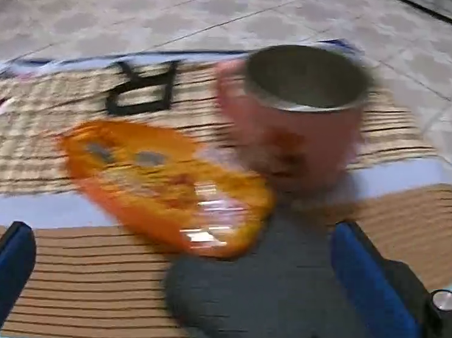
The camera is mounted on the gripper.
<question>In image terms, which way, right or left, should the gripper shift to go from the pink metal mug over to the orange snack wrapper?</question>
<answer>left</answer>
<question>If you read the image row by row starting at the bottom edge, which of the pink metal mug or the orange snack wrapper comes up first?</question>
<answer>the orange snack wrapper</answer>
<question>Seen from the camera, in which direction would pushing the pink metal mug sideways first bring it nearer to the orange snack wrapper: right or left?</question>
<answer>left</answer>
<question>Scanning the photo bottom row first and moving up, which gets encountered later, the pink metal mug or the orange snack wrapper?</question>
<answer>the pink metal mug</answer>
